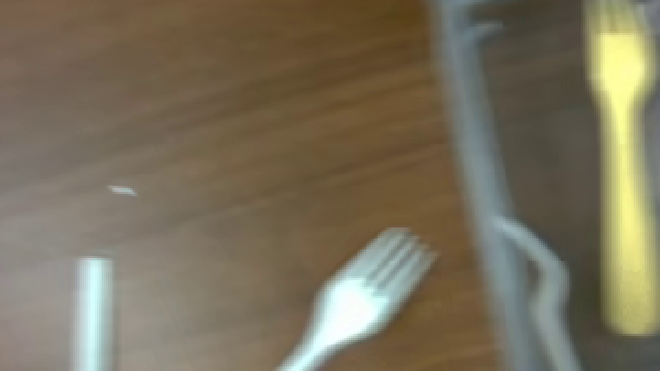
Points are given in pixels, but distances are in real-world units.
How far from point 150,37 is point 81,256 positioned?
11.5 cm

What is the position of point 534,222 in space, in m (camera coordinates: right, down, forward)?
(0.097, 0.017, 0.274)

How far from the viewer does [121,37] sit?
0.317 metres

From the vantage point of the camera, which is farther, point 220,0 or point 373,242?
point 220,0

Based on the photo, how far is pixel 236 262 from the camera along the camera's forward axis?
0.955 feet

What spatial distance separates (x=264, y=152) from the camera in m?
0.298

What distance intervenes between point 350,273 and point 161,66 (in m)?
0.140

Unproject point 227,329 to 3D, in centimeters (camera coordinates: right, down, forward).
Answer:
(-4.9, 7.0, 28.6)

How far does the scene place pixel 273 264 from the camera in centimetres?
28.8

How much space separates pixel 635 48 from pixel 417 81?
0.348ft

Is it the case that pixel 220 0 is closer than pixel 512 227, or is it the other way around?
pixel 512 227

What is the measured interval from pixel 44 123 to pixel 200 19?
94mm

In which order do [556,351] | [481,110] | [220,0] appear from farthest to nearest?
[220,0]
[481,110]
[556,351]

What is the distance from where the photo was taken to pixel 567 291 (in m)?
0.267

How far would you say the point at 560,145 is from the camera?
0.278 metres

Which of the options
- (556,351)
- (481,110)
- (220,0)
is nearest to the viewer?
(556,351)

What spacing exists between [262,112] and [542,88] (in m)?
0.137

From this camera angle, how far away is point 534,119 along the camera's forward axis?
0.924ft

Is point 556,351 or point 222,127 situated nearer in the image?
point 556,351

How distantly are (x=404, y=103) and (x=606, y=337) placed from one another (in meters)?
0.147

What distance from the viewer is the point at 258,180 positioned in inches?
11.65

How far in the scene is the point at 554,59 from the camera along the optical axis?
28.5cm

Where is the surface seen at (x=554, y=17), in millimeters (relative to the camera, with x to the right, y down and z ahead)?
(110, -82, 288)
